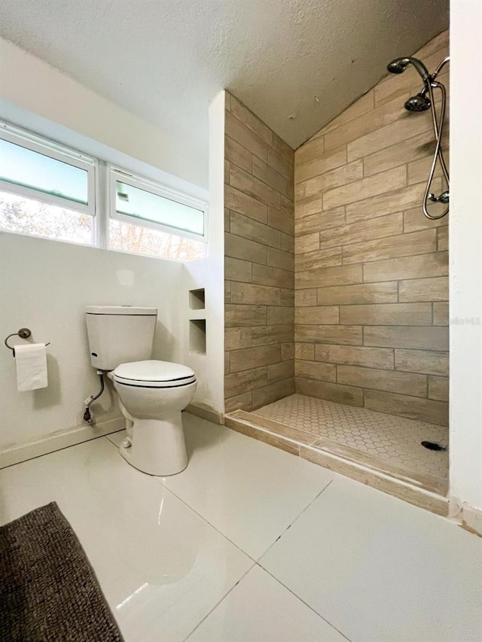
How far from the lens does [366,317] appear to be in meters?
1.82

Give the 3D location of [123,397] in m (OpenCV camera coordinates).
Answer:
(-0.52, 0.34, 1.16)

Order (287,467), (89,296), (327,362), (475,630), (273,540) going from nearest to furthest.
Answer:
1. (475,630)
2. (273,540)
3. (287,467)
4. (89,296)
5. (327,362)

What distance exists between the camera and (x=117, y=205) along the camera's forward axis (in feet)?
6.05

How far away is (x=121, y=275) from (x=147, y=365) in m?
0.66

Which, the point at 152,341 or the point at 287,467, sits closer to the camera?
the point at 287,467

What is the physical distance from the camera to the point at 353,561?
0.75 metres

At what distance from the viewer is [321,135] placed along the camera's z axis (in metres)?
2.06

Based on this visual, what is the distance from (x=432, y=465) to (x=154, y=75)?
2.48 meters

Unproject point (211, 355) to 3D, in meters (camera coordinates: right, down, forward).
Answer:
(-0.20, 0.23, 1.71)

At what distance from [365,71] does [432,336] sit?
68.7 inches

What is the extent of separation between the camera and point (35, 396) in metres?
1.32

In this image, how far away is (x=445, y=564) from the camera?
744 mm

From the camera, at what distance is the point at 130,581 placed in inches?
27.2

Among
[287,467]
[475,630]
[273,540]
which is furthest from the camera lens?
[287,467]

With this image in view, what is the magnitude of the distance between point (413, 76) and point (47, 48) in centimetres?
211

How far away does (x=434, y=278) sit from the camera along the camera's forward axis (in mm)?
1557

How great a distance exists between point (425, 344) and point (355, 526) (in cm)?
116

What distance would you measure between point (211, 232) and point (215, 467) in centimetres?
134

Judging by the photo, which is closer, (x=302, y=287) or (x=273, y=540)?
(x=273, y=540)

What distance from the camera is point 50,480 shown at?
1116 millimetres

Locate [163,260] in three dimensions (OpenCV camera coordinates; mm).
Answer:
(-545, -421, 1826)

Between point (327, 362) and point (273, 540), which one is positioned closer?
point (273, 540)
